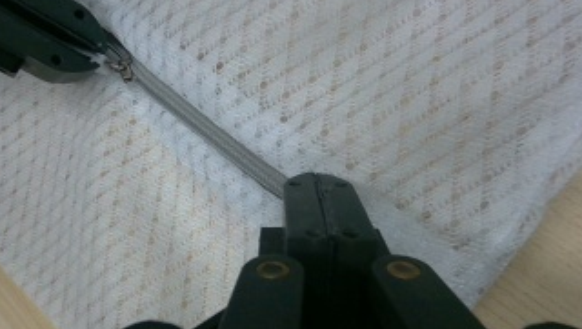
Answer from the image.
### Give the pixel coordinates of the zipper tape.
column 206, row 129

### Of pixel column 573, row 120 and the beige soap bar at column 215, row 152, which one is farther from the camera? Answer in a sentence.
I can't find the beige soap bar in this picture.

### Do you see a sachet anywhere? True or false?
False

### Camera-to-pixel column 31, row 228 range? Answer in a sentence.
Pixel column 31, row 228 is at a depth of 13.6 centimeters.

